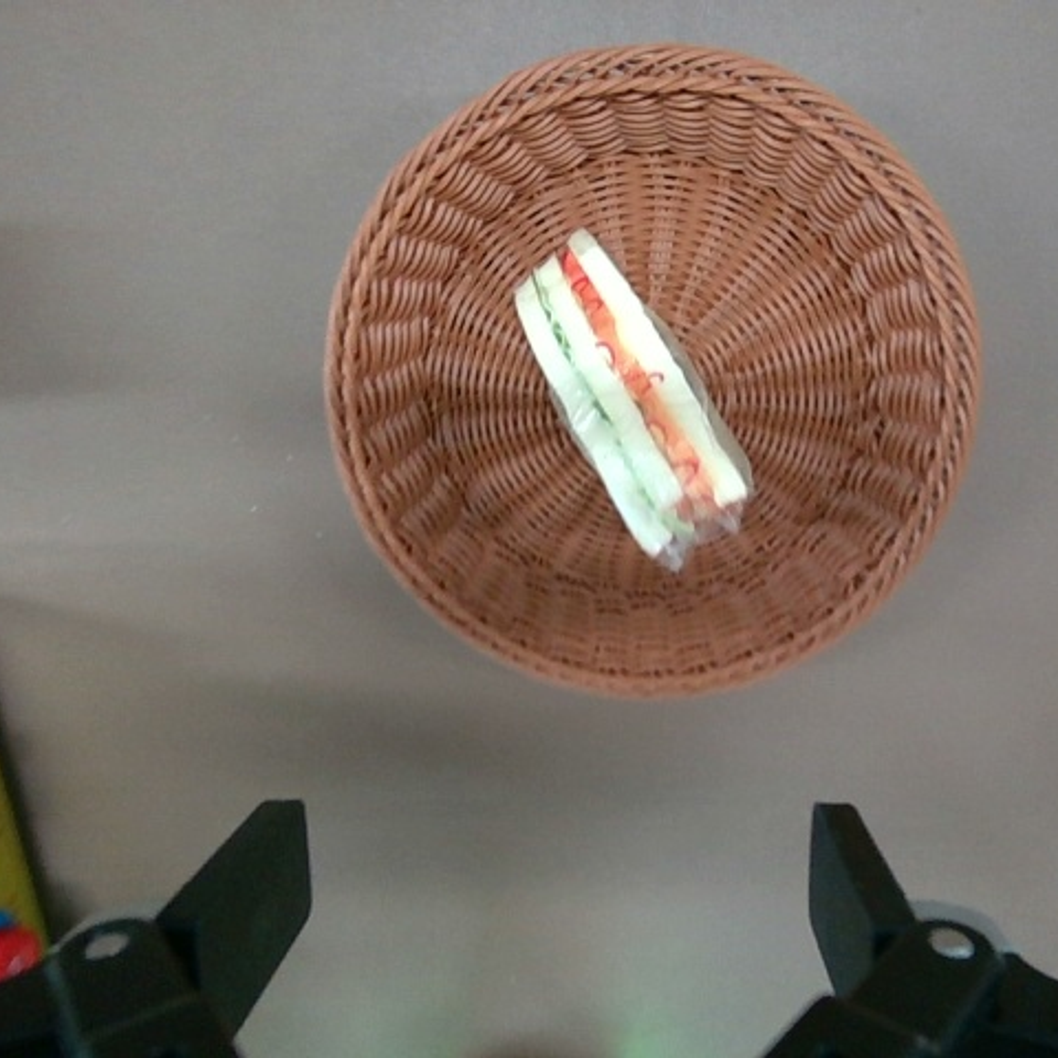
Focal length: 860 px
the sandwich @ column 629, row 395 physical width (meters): 0.054
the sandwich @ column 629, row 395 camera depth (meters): 0.342
